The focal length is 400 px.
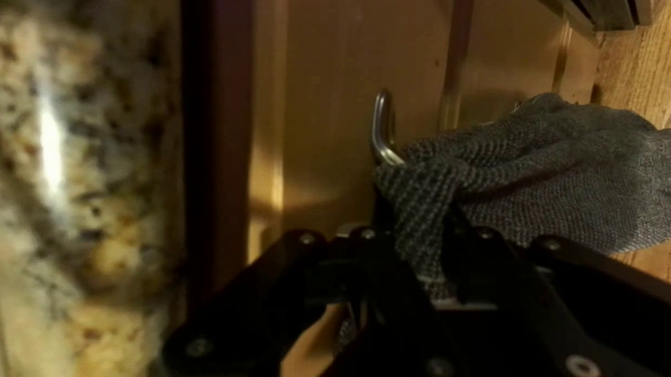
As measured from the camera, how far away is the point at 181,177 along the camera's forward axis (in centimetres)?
8.7

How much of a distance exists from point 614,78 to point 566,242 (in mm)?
802

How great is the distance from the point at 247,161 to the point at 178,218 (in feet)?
0.132

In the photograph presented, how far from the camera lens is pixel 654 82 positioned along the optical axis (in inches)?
27.96

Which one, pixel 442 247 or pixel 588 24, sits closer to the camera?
pixel 442 247

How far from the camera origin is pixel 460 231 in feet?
0.446

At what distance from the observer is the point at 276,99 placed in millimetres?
130

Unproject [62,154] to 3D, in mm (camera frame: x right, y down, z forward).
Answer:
(-46, -6, 68)

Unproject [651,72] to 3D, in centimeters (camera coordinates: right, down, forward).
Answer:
(56.4, -20.7, 71.1)

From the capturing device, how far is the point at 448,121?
25.1 cm

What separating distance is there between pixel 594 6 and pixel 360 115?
547 mm

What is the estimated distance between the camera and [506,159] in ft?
0.641

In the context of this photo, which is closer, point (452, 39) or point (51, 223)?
point (51, 223)

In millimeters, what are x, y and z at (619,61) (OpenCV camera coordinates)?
(524, -234, 736)

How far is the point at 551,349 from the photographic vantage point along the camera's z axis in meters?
0.073

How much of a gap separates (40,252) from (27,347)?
0.83 inches

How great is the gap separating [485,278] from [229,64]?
0.091m

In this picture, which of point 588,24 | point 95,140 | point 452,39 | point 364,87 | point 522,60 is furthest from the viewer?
point 588,24

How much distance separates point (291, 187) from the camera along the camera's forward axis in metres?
0.143

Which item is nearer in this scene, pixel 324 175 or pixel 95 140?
pixel 95 140

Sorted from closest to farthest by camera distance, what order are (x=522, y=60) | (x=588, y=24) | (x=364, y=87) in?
(x=364, y=87) → (x=522, y=60) → (x=588, y=24)

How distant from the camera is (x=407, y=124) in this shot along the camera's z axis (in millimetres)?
207

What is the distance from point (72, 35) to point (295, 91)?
0.254ft
